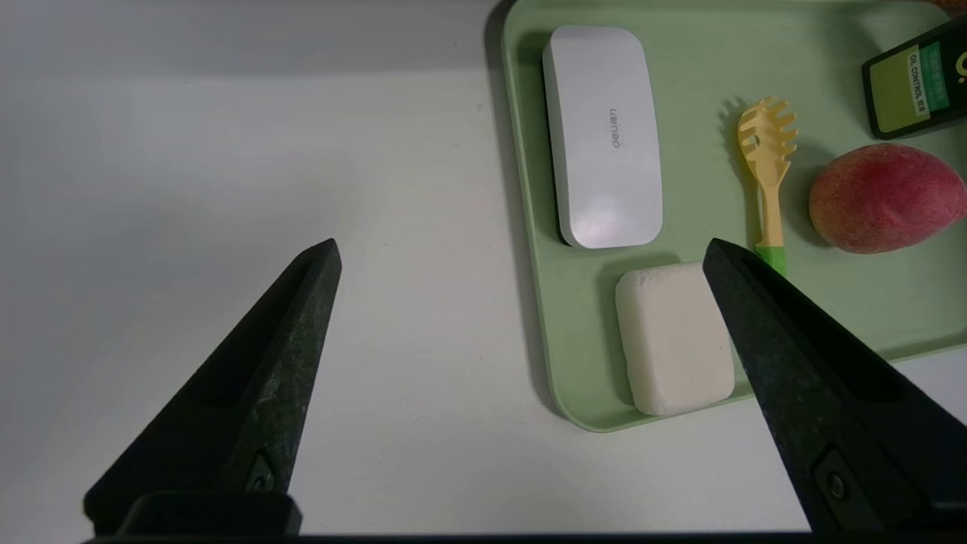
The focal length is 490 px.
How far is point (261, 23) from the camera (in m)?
0.27
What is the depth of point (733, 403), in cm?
32.3
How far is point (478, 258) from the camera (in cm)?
28.7
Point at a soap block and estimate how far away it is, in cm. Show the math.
Position in the image: (676, 344)
Opposite edges: (662, 266), (688, 411)
Span in the image = sqrt((688 - 662)**2 + (411 - 266)**2) = 147 px
Real span ~ 8.5 cm
Distance from the camera = focal length * real span / span in the image = 490 * 8.5 / 147 = 28.3 cm
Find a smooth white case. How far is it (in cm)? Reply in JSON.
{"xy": [595, 69], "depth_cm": 27.8}
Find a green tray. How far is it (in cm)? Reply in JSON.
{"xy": [733, 51], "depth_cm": 34.4}
